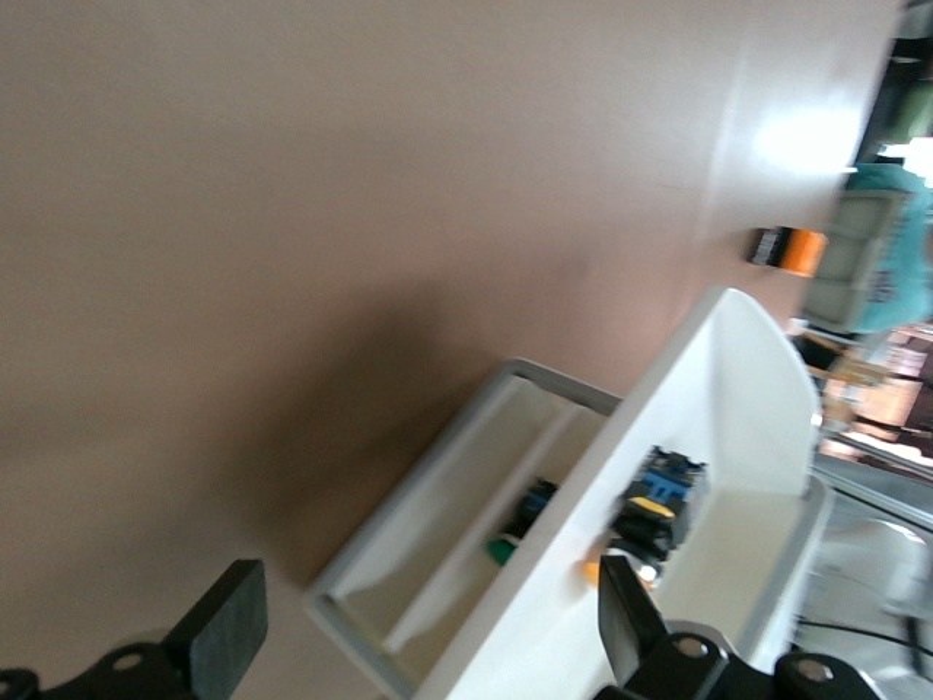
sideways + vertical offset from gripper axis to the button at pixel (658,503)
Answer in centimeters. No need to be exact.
You'd move 12 cm right and 3 cm down.
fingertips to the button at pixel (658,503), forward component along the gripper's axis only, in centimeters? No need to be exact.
That'd be 15 cm.
